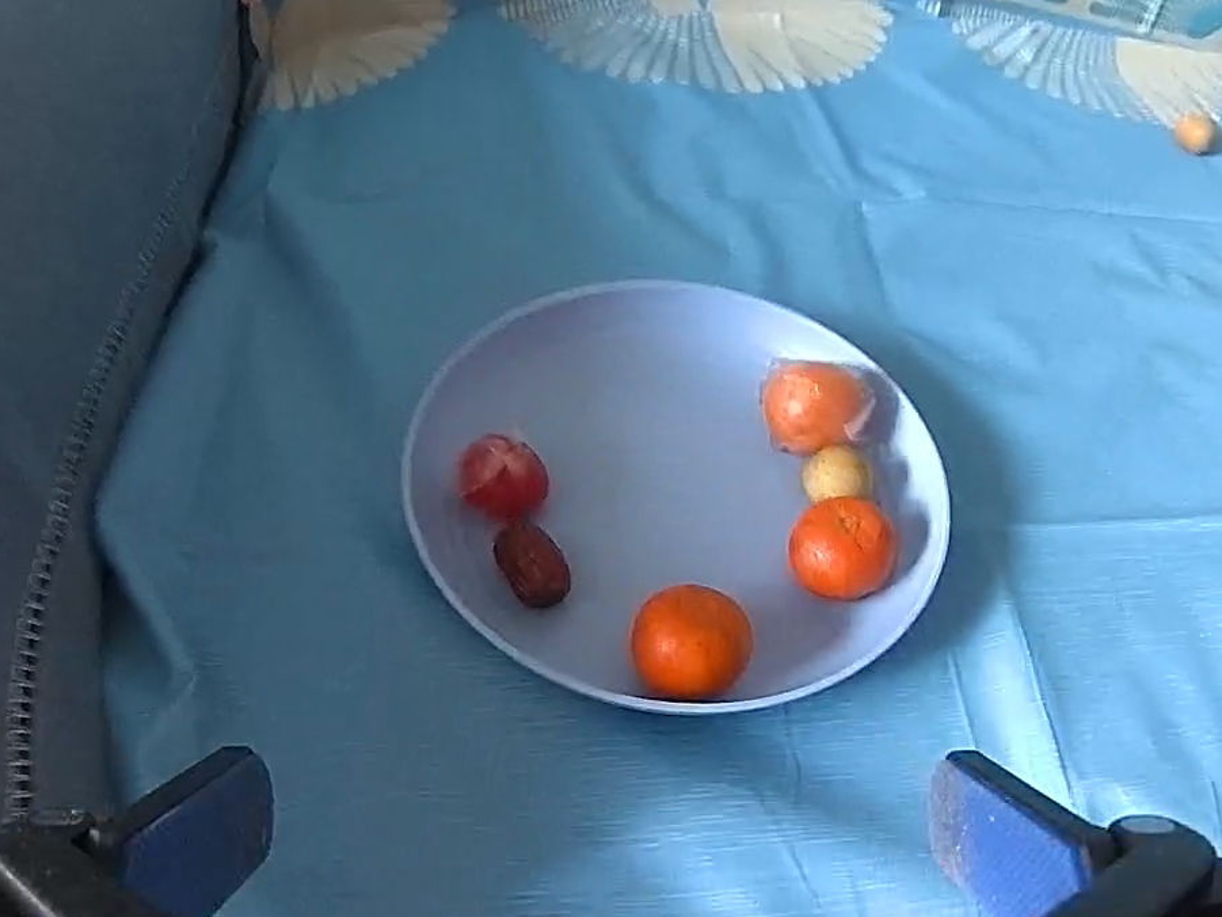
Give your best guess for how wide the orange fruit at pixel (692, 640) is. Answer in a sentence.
The real-world width of the orange fruit at pixel (692, 640) is close to 1.5 inches.
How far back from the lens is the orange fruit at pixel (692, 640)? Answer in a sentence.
The camera sees the orange fruit at pixel (692, 640) at a depth of 12.2 inches.
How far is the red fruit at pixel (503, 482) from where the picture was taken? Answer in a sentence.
The z-distance from the camera to the red fruit at pixel (503, 482) is 13.9 inches.
